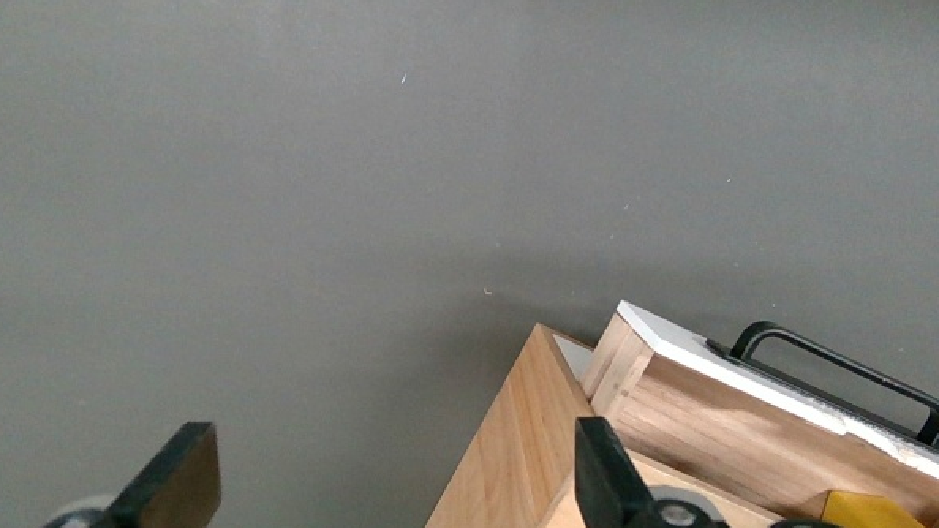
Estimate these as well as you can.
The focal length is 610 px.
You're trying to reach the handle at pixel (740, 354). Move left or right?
right
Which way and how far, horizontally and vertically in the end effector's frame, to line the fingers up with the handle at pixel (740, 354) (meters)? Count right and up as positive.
[0.216, -0.046]
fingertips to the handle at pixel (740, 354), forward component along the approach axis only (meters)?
0.248
